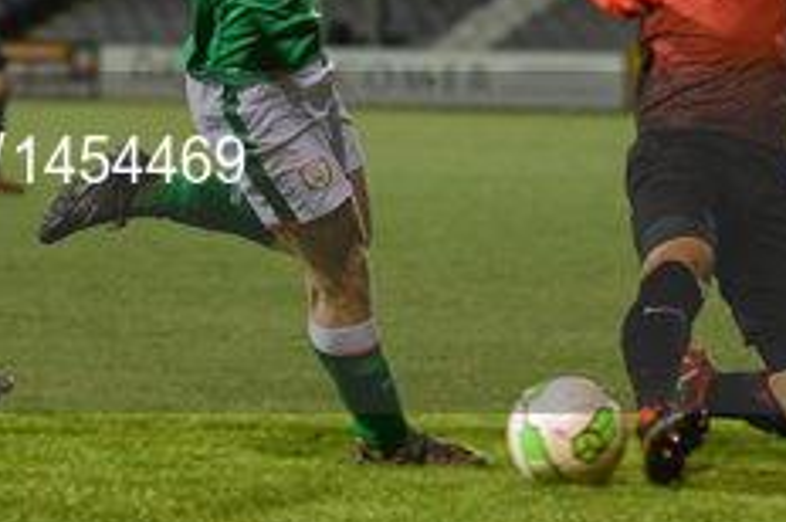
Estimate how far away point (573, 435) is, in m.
13.16
